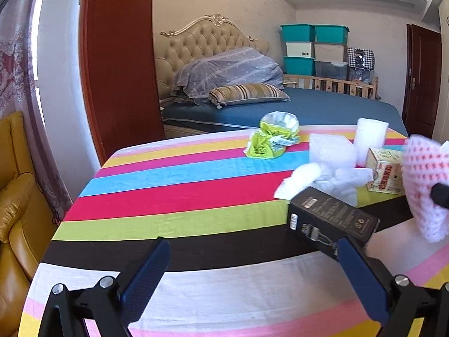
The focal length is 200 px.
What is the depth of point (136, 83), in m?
0.543
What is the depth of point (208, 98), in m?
1.496
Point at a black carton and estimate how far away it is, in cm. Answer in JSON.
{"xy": [318, 217], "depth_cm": 17.1}
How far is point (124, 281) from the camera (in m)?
0.063
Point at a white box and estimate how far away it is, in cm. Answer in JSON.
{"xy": [303, 49], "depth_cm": 291.5}
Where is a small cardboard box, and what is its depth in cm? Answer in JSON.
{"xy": [384, 162], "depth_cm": 23.3}
